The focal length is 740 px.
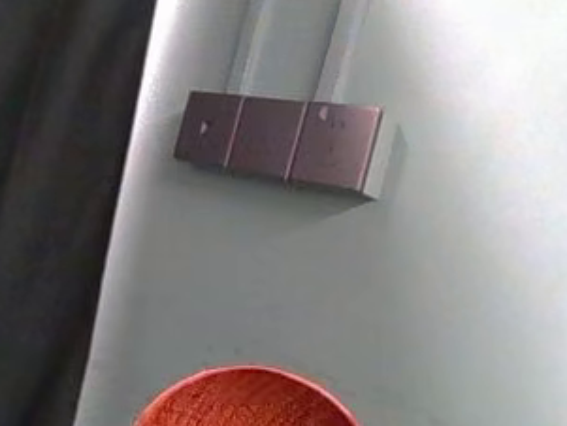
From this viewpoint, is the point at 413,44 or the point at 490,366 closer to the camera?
the point at 490,366

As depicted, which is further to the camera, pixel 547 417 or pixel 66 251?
pixel 66 251

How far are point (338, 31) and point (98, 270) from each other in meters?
0.389

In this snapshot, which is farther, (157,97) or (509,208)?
(157,97)

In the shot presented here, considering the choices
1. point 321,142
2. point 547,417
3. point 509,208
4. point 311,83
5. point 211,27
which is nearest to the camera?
point 547,417

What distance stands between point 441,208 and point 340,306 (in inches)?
5.58

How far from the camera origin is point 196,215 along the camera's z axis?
35.29 inches

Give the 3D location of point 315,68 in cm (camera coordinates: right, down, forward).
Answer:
(3.4, -16.2, 84.0)

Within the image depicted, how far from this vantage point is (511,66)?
0.716m

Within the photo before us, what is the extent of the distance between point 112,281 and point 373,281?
371 mm

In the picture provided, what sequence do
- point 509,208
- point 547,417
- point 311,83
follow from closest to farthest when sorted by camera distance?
point 547,417 < point 509,208 < point 311,83

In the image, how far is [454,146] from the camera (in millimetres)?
734

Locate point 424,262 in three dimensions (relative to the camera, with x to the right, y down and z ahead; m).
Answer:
(0.132, 0.047, 0.729)

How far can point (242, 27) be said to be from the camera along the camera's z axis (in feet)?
2.968

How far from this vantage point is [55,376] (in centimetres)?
85.2

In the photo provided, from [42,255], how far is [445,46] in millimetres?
515

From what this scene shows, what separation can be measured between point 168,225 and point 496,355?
42.2 centimetres

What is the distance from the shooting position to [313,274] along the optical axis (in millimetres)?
794

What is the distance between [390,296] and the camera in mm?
741

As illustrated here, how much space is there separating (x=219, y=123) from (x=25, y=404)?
403 millimetres

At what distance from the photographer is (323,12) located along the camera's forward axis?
33.30 inches

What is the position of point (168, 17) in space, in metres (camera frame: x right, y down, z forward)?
(-0.145, -0.247, 0.922)

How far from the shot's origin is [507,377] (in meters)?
0.669
